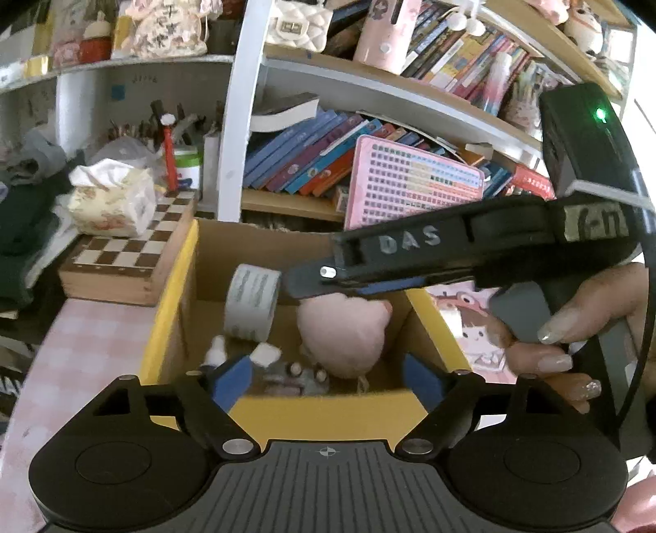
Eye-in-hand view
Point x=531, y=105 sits 474 millimetres from the camera.
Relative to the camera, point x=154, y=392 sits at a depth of 82 millimetres.
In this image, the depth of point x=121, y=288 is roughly 313 millimetres.
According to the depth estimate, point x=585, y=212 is 73 millimetres from the camera.
